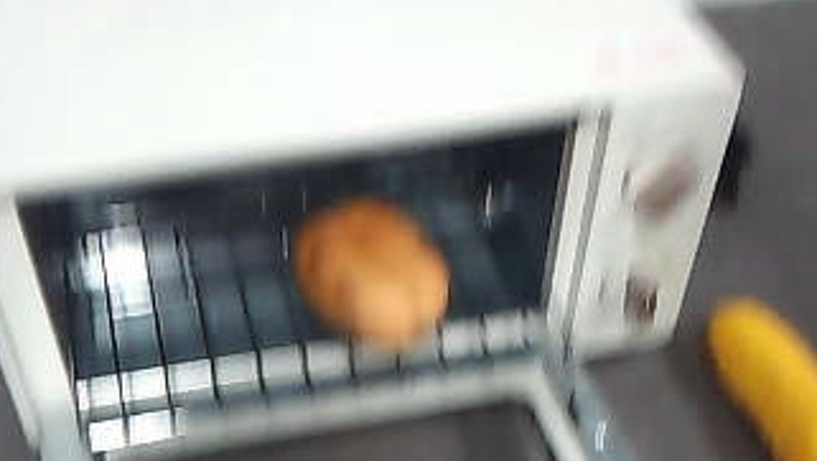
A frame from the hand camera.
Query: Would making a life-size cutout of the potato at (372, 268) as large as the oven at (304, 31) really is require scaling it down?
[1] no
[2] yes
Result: [1]
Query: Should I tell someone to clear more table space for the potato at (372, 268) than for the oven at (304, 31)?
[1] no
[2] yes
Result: [1]
